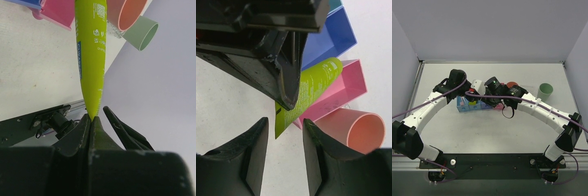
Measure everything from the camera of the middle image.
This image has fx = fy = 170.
Q: Sideways adjustment for the salmon cup at (x=364, y=131)?
A: right: 158 mm
Q: Project the fingertip-to-blue bin at (x=330, y=38) vector onto the approach axis: how long is it?
A: 269 mm
Q: can u tell if the blue bin at (x=330, y=38) is left or right of gripper
A: right
